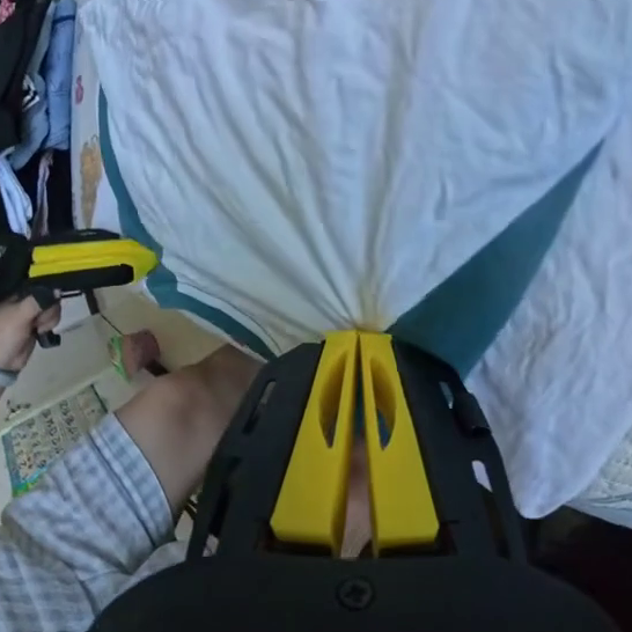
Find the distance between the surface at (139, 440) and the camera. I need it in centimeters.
23.2 centimeters
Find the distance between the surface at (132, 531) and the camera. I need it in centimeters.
19.3 centimeters
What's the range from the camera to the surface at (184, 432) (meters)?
0.259 meters
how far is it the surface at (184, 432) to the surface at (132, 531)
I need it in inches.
3.7 inches
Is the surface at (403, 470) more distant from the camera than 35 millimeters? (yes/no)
yes
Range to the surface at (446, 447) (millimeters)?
68 millimeters
